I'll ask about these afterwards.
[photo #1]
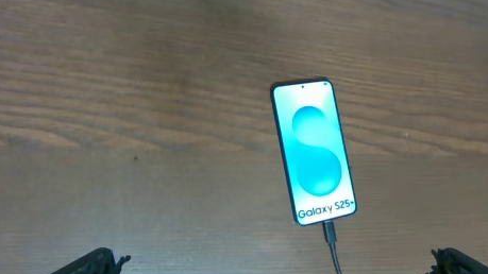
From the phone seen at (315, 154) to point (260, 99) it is 87 millimeters.
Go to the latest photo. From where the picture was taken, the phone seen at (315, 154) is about 381 millimeters away.
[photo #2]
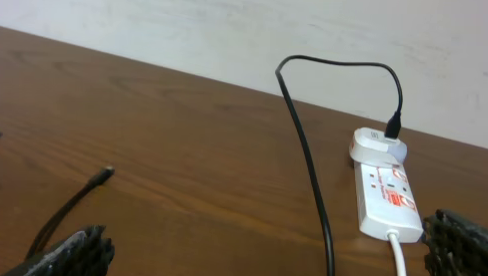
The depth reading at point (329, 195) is 391 millimeters.
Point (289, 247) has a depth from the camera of 316 millimeters.
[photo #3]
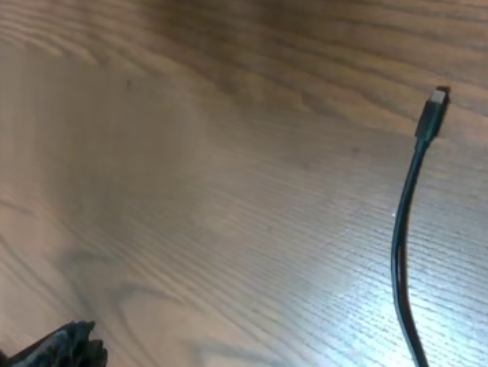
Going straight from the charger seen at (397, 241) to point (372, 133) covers 69 millimeters.
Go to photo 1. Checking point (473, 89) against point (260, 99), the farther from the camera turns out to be point (473, 89).
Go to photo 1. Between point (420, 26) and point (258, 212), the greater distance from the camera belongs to point (420, 26).
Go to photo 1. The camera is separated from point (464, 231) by 419 millimeters.
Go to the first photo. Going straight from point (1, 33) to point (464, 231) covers 559 millimeters.
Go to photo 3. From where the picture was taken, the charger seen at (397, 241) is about 264 millimeters away.
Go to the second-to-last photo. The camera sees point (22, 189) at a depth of 325 millimeters.
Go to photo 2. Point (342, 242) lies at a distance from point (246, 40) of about 392 millimeters.
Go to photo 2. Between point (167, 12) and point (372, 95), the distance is 406 millimeters.
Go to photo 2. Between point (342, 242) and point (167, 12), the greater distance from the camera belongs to point (167, 12).
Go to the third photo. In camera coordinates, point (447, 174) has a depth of 245 millimeters.
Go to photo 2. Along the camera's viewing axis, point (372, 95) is 585 millimeters out.
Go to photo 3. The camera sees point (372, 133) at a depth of 274 millimeters.
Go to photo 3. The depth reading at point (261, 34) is 325 millimeters.
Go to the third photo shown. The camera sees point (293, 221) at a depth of 315 millimeters.
